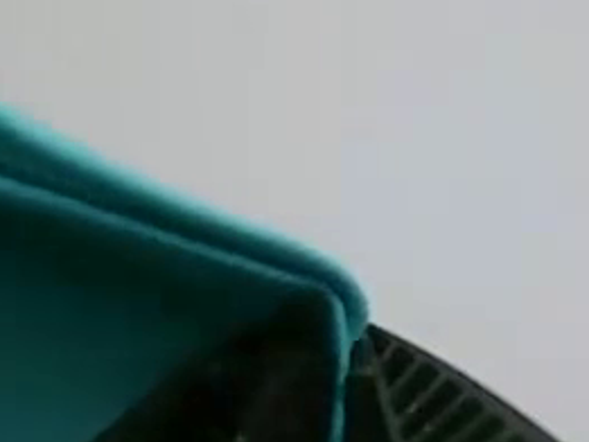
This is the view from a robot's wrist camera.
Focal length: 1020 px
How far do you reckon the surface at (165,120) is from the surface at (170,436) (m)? 0.358 m
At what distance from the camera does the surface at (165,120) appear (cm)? 45.6 cm
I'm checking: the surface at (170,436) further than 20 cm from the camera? no
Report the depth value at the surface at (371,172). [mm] 427 mm
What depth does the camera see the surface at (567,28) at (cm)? 43.6 cm
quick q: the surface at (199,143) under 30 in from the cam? yes
